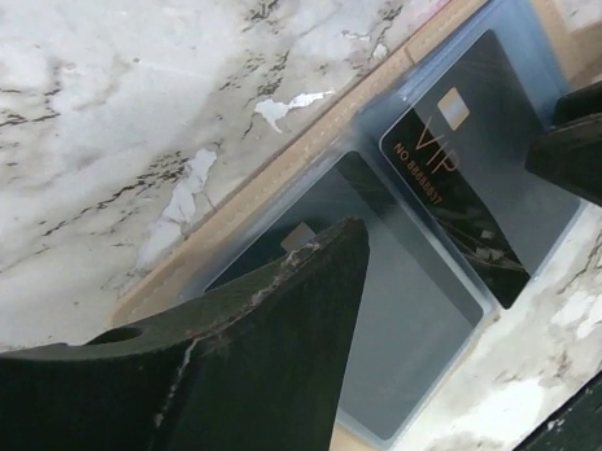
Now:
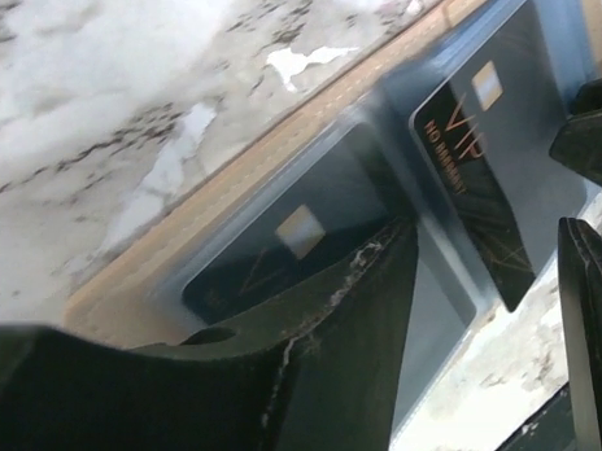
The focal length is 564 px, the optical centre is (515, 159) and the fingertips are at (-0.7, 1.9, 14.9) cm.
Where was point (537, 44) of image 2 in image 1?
[504, 68]
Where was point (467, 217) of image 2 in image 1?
[447, 224]
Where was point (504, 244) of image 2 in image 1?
[491, 248]
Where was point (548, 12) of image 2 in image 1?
[510, 39]
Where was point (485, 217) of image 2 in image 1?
[466, 224]
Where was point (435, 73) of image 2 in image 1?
[400, 102]
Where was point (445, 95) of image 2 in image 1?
[411, 120]
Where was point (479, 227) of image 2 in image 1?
[462, 233]
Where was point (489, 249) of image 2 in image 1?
[476, 253]
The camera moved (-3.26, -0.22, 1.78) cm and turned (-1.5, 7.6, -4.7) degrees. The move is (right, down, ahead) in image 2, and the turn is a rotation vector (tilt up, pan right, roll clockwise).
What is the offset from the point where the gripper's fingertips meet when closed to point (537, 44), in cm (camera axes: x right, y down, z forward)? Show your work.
Same point in image 1: (504, 68)
Lens distortion: small
Corrected for the turn = (504, 68) rotated by (1.5, -7.6, 4.7) degrees = (437, 48)
Parallax in x = 437 - 537 = -100 px
Pixels from centre = 437 - 515 = -78 px
Depth = (focal length · move right - pixels from centre · move ahead) / parallax = (564 · (-3.26) - (-78) · 1.78) / (-100) = (-1838.64 - (-138.84)) / (-100) = -1699.8 / (-100) = 17.0 cm
Right of the camera = (x - centre x) · depth / focal length = (537 - 515) · 17.0 / 564 = 0.7 cm
Down from the camera = (y - centre y) · depth / focal length = (44 - 159) · 17.0 / 564 = -3.5 cm
From the fingertips = (right, down, depth) - fingertips = (0.7, -3.5, 17.0) - (-0.7, 1.9, 14.9) = (1.4, -5.4, 2.1) cm
Between the fingers? no
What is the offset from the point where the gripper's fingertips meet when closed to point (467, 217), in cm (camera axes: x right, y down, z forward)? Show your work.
Same point in image 1: (447, 224)
Lens distortion: small
Corrected for the turn = (447, 224) rotated by (1.5, -7.6, 4.7) degrees = (365, 202)
Parallax in x = 365 - 467 = -102 px
Pixels from centre = 365 - 515 = -150 px
Depth = (focal length · move right - pixels from centre · move ahead) / parallax = (564 · (-3.26) - (-150) · 1.78) / (-102) = (-1838.64 - (-267)) / (-102) = -1571.64 / (-102) = 15.4 cm
Right of the camera = (x - centre x) · depth / focal length = (467 - 515) · 15.4 / 564 = -1.3 cm
Down from the camera = (y - centre y) · depth / focal length = (217 - 159) · 15.4 / 564 = 1.6 cm
From the fingertips = (right, down, depth) - fingertips = (-1.3, 1.6, 15.4) - (-0.7, 1.9, 14.9) = (-0.6, -0.3, 0.5) cm
Between the fingers? maybe
